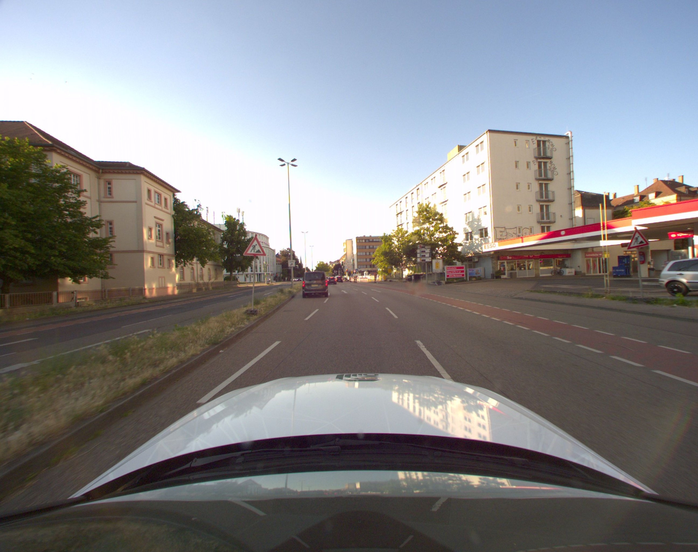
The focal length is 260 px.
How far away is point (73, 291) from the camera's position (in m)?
22.6

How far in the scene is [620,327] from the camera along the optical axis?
6778mm

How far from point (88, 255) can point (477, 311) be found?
2557cm

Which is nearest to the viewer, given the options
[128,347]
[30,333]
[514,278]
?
[128,347]

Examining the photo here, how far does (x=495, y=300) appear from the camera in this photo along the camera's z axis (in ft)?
47.0

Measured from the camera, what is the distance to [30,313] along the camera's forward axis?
47.1ft

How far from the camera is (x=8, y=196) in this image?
1220cm

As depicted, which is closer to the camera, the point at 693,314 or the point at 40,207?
the point at 693,314

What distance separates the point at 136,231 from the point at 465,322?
31.6 meters

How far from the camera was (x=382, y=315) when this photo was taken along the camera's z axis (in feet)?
31.3

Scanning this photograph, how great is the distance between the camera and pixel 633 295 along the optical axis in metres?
11.9

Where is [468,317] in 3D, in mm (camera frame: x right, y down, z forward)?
(3886, 1431, 8823)

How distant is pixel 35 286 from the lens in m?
21.2

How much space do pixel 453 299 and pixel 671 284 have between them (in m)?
8.67

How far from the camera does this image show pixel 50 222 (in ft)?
53.8

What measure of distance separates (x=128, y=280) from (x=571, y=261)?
52064 mm

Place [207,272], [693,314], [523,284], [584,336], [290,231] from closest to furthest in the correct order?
[584,336] → [693,314] → [523,284] → [290,231] → [207,272]

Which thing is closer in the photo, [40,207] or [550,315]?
[550,315]

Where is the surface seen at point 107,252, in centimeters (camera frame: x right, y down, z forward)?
(-2427, -210, 2575)

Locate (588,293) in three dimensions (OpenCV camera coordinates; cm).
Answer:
(1147, 93, 1278)

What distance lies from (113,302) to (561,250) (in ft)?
162

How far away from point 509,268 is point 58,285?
45086 mm

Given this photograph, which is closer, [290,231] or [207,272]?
[290,231]
